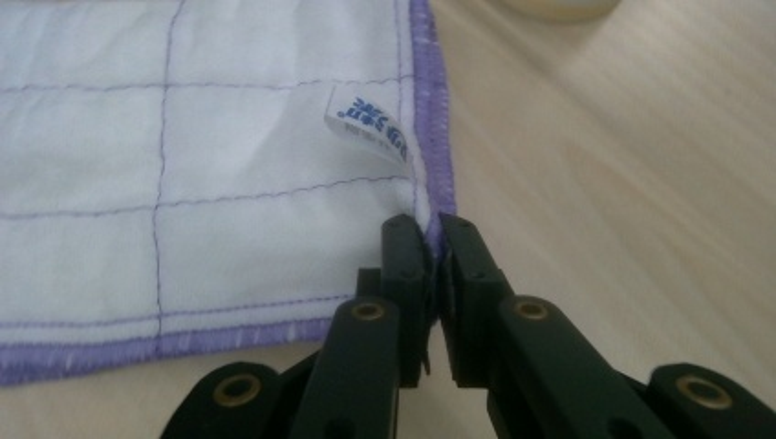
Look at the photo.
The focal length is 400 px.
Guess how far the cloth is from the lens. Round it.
12cm.
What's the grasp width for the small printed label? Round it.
1cm.
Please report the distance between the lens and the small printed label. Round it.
10cm.
